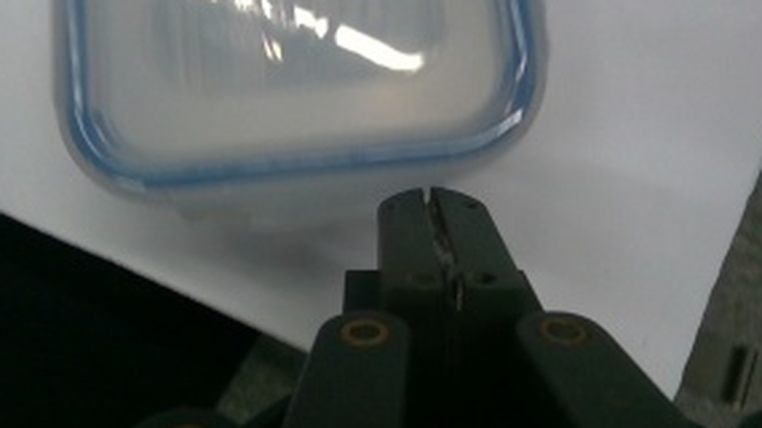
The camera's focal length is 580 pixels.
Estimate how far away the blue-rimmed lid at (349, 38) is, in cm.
17.2
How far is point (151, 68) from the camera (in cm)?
17.2
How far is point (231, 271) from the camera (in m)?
0.166
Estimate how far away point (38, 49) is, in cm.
17.3
